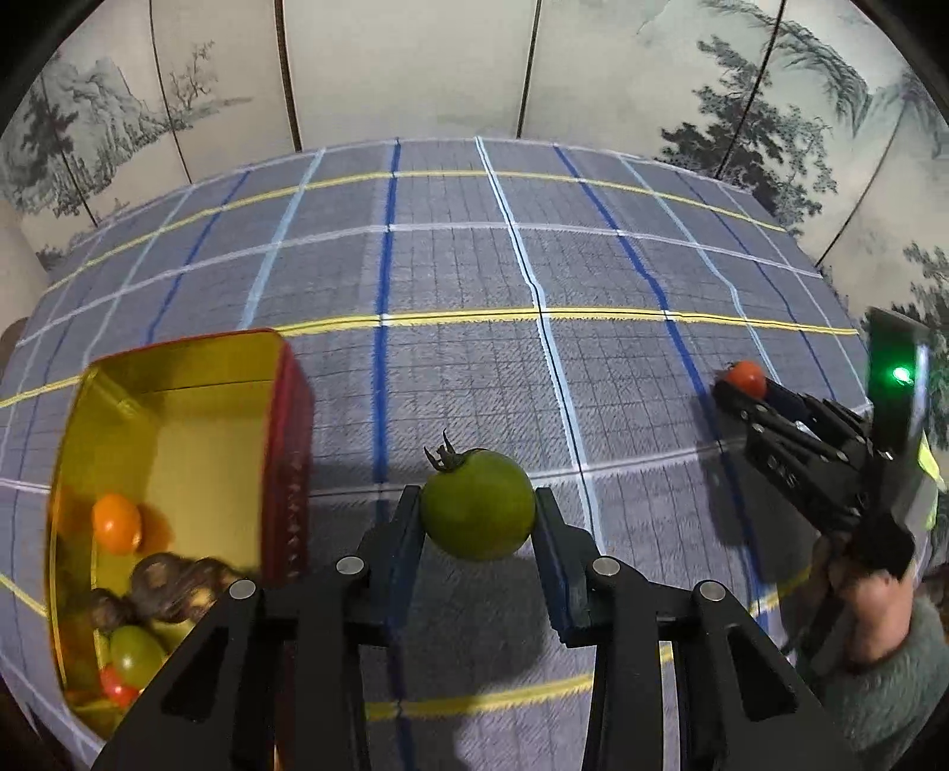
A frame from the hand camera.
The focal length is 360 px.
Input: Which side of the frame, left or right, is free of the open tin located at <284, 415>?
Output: Right
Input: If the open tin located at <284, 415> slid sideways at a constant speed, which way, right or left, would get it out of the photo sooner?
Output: Left
